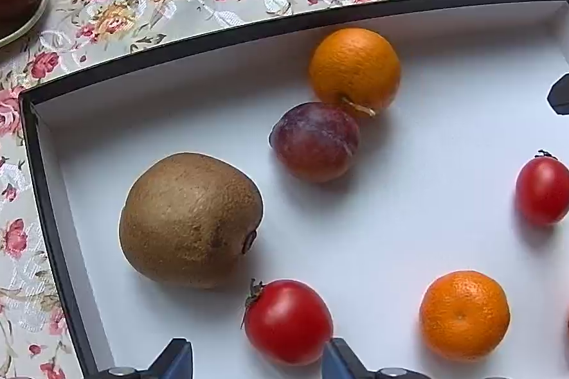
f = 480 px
Where would the brown kiwi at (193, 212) land, top or bottom, once the image is given a quarter-turn counterclockwise?
bottom
If the camera were level and pointing due south, would the brown kiwi be toward the east or west?
east
